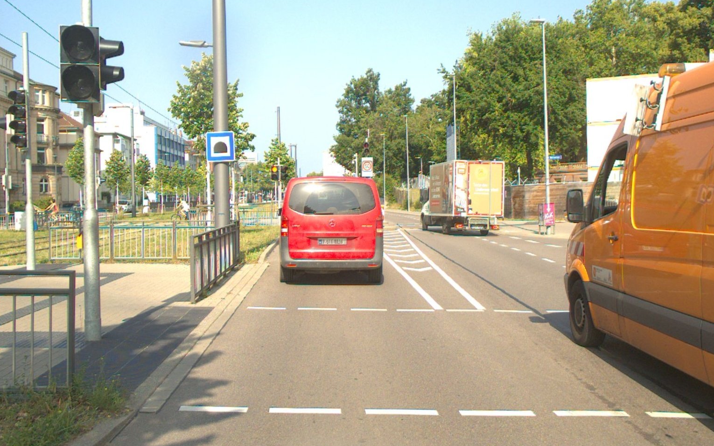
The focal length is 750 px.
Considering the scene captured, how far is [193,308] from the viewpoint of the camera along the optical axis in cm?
1041

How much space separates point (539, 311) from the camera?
10.5 m

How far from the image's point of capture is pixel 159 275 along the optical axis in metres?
14.8

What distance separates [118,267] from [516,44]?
55.2 m

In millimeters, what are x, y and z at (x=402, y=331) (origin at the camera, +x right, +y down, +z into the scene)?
(529, 1206, 8892)

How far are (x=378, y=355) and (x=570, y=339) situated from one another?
94.4 inches

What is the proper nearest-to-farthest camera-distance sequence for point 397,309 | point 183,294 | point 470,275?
point 397,309, point 183,294, point 470,275

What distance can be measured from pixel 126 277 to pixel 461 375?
364 inches

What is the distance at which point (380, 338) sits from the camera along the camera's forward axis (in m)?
8.38

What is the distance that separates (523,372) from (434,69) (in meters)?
63.8

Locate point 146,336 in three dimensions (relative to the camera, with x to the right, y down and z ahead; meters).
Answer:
(-2.29, 1.18, 8.19)

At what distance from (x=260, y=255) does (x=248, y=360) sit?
37.4 feet

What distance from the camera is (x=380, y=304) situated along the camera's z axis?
36.1 ft

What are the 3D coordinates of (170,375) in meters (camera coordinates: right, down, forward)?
(-1.62, 1.26, 6.54)

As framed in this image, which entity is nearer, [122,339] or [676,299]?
[676,299]

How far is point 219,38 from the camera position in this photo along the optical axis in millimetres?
16086

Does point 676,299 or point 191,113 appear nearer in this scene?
point 676,299

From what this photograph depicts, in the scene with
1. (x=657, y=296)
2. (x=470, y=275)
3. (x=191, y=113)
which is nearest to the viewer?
(x=657, y=296)

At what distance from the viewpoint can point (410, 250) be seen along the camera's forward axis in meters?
22.0

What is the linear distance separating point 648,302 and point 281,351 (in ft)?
11.4

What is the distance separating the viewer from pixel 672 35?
68.2m

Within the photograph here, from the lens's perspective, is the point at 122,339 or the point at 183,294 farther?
the point at 183,294

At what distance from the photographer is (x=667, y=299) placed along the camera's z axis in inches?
238
